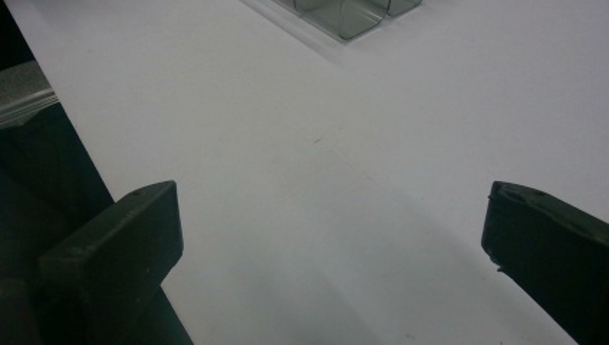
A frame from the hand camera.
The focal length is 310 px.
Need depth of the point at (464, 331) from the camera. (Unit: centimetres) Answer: 13.7 cm
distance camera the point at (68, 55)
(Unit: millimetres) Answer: 270 mm
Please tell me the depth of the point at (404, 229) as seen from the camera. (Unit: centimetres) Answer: 16.7 cm
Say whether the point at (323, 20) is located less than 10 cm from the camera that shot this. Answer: no
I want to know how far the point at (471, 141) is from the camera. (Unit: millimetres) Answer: 203 mm
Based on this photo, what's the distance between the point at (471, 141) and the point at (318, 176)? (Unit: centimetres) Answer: 10.5 cm
